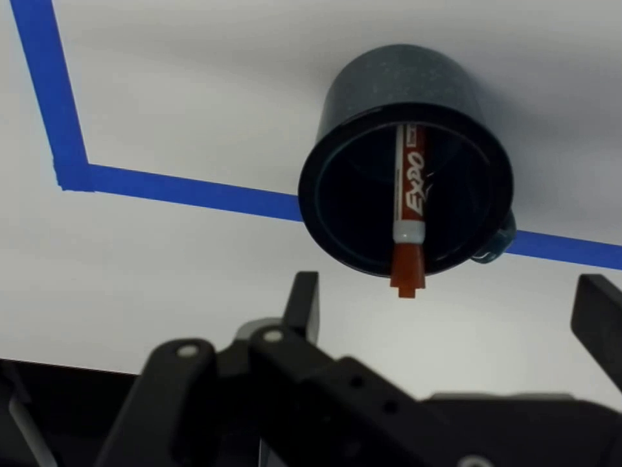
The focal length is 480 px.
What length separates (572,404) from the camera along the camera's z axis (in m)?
0.090

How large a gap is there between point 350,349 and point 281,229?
150 mm

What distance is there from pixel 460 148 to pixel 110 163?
0.242 meters

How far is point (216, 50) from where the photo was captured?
0.939 ft

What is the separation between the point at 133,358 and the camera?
0.500 metres

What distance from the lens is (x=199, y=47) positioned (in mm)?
287

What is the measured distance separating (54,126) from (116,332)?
0.712ft

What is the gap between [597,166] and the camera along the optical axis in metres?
0.300

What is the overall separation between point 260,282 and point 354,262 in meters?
0.177

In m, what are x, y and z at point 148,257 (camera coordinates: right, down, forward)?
(-0.132, 0.020, 0.404)

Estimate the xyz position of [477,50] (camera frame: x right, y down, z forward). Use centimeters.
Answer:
(9.5, -10.4, 26.5)

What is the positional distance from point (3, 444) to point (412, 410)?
1.302m

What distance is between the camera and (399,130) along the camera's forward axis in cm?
25.1

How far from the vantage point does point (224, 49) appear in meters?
0.285

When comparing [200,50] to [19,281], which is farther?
[19,281]

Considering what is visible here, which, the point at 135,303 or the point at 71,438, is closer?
the point at 135,303

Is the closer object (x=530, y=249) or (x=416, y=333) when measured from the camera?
(x=530, y=249)

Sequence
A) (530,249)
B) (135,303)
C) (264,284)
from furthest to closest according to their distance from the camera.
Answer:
(135,303) > (264,284) > (530,249)

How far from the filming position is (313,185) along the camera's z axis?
8.85 inches

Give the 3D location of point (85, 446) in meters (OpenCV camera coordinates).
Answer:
(-0.488, 0.464, 1.082)

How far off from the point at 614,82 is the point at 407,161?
0.139 m

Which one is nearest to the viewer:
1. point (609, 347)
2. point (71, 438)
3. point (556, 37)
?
point (609, 347)

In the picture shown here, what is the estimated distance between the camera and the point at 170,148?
0.335 meters
